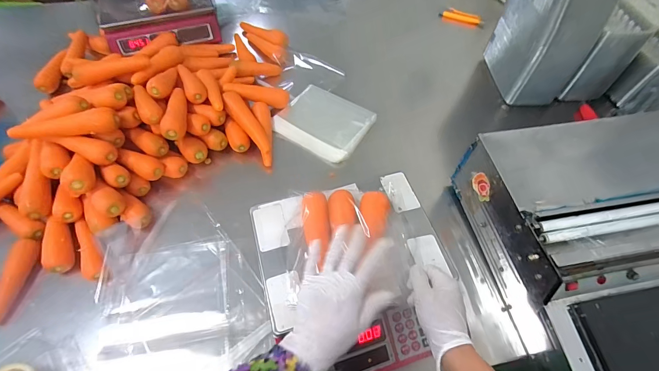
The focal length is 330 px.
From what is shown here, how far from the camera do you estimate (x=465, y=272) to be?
0.627 metres

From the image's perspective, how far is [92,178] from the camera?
24.20 inches

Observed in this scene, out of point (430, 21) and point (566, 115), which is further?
point (430, 21)

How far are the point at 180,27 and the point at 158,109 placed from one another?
407 mm

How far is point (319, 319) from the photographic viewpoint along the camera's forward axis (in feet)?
1.255

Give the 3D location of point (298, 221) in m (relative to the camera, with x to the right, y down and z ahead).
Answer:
(-0.050, 0.059, 0.533)

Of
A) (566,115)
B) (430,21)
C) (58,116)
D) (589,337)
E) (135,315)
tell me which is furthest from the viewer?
(430,21)

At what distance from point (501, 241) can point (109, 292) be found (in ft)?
2.324

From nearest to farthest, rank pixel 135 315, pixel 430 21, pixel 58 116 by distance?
1. pixel 135 315
2. pixel 58 116
3. pixel 430 21

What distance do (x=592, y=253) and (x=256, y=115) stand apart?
0.706 metres

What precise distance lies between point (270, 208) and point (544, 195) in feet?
1.508

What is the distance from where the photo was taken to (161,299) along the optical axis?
0.594 meters

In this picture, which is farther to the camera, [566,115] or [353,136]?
[566,115]

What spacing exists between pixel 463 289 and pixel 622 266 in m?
0.236

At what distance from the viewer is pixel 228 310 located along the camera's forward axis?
580 millimetres

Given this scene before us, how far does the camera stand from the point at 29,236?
635 millimetres

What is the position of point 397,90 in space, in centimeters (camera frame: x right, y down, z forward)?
(34.1, -47.6, 165.2)

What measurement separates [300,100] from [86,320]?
2.119ft

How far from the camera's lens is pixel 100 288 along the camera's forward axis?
578mm

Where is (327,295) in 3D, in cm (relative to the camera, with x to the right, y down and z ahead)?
(-0.2, 13.2, 39.3)

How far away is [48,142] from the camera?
673 mm

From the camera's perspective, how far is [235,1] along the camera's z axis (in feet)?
3.840

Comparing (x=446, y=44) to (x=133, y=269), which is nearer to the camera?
(x=133, y=269)
